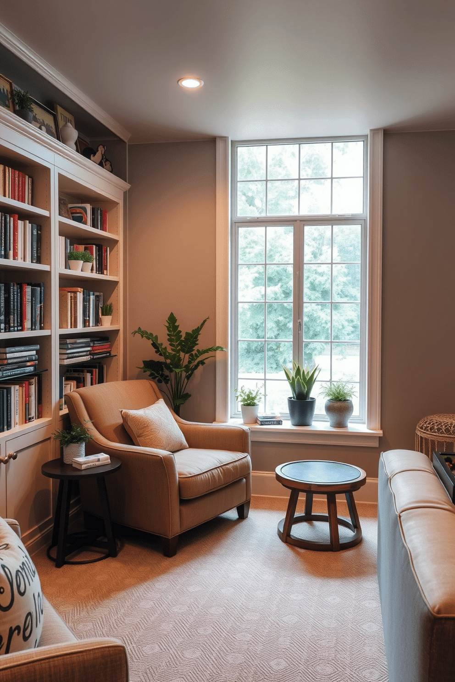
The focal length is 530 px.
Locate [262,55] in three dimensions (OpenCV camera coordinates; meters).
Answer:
(0.18, -1.47, 2.70)

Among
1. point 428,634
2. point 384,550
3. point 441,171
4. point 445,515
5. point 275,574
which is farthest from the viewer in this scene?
point 441,171

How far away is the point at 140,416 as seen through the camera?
10.6 ft

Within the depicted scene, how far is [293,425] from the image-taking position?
12.9ft

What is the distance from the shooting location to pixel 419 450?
3609 millimetres

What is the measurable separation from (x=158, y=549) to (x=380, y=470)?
1.44 meters

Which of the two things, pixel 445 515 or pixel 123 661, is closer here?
pixel 123 661

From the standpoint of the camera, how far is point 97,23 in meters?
2.40

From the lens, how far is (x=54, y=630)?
1366 mm

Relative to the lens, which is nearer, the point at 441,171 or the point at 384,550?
the point at 384,550

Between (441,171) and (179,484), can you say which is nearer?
(179,484)

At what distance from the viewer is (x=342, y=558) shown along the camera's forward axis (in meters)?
2.89

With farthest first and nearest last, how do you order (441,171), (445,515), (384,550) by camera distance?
(441,171)
(384,550)
(445,515)

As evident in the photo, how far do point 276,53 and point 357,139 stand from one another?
1.51 m

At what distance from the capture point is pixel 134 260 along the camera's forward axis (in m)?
4.16

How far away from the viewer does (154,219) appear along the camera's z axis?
4.11 metres

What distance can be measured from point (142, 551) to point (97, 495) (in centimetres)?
43

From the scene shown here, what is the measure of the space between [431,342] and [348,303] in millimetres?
668

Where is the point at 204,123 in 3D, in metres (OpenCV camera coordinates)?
(-0.16, -1.51, 3.64)

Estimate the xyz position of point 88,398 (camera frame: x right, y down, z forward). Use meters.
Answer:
(-0.86, 0.36, 3.24)

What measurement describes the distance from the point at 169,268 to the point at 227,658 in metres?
2.77

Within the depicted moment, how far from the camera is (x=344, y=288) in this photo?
4.06 m

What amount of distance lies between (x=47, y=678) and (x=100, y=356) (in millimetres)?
2869
